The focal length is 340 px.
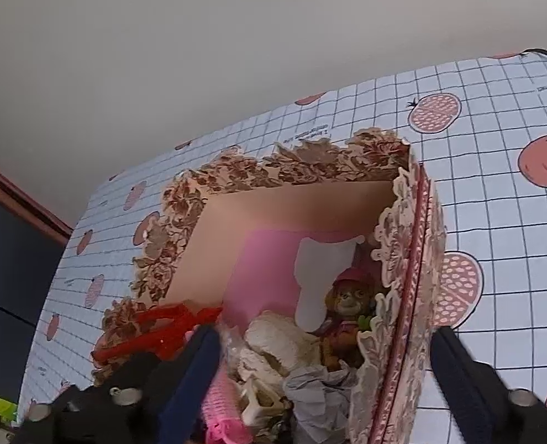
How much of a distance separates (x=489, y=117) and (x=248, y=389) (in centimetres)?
35.0

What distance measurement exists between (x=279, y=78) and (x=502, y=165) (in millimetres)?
375

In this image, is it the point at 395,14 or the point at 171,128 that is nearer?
the point at 395,14

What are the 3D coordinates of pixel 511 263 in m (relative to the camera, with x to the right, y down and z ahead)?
(0.182, 0.031, 0.213)

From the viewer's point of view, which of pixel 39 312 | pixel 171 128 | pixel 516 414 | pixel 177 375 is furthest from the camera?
pixel 39 312

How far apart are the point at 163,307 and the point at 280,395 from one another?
0.134 m

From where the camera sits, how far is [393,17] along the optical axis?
0.374 meters

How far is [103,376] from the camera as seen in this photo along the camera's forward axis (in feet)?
0.814

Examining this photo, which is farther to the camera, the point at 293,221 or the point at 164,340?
the point at 293,221

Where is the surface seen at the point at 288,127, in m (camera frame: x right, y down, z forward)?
(0.019, -0.136, 0.479)

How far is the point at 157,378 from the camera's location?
8.7cm

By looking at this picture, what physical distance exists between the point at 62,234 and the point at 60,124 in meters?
0.955

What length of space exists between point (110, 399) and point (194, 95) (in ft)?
1.966

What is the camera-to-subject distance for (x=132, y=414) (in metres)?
0.072

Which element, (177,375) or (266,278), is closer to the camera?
(177,375)

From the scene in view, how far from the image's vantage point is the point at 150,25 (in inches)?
18.93

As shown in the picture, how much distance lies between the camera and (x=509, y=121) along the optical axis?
0.278m

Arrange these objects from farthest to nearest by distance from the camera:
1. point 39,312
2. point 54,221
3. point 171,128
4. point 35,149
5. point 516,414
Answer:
point 54,221 > point 39,312 > point 35,149 > point 171,128 > point 516,414

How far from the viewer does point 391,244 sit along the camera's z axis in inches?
6.32

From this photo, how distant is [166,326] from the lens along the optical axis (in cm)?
29.0

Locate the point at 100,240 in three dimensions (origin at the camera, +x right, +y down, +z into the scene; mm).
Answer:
(-379, 36, 670)

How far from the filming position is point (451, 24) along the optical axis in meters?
0.349

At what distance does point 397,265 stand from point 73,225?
1.747 metres
